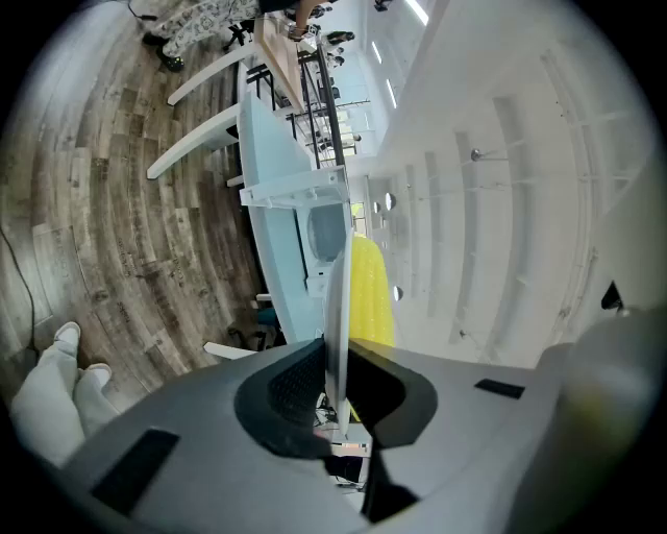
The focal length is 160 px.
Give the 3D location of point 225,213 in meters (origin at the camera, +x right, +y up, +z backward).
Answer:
(-0.905, 0.432, -1.143)

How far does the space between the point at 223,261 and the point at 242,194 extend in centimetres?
105.1

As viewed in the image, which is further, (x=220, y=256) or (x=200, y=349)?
(x=220, y=256)

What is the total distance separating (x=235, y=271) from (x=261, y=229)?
99.6cm

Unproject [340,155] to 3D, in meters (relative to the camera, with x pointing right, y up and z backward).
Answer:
(0.062, 0.943, -1.206)

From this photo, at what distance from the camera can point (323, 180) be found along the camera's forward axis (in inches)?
11.12

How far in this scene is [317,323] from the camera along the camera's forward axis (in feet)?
2.839

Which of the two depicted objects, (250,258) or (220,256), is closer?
(220,256)

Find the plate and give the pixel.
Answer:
[336, 297]

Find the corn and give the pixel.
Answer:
[372, 297]

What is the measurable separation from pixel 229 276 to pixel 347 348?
1371mm

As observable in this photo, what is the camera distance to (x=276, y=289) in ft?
1.717

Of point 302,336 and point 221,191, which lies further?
point 221,191

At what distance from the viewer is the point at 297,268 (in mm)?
666

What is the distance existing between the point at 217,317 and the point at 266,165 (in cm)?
109.0

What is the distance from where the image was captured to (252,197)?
0.309 metres

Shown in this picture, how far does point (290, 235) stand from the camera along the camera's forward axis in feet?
2.061

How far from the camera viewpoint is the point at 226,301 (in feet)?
3.569

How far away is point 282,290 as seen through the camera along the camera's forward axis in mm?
521
